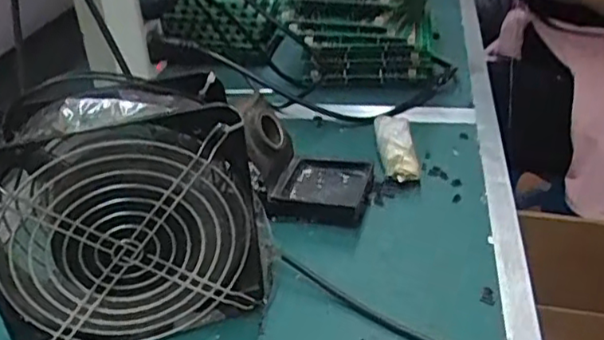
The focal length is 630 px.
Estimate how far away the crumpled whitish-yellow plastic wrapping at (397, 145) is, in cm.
54.1
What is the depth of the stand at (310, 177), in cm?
48.8
